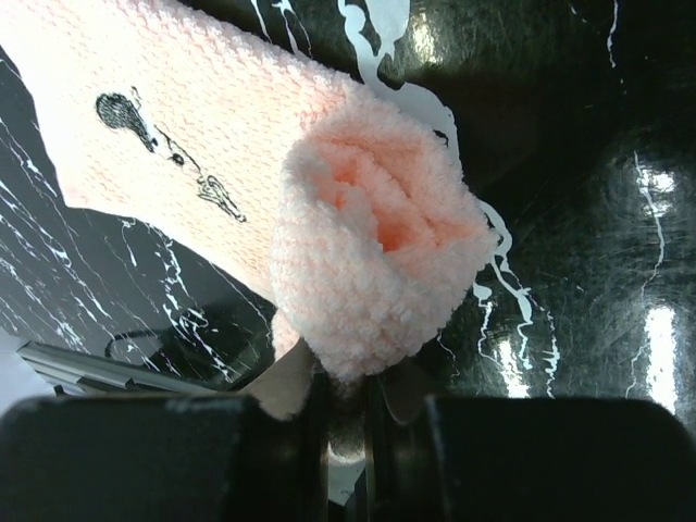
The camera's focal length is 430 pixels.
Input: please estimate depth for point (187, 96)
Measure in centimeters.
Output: 16.2
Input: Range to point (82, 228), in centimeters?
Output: 28.9
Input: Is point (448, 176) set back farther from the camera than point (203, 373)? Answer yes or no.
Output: no
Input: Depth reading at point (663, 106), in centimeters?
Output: 9.9
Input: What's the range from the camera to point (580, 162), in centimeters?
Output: 11.6
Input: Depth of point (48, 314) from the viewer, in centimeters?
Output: 45.8
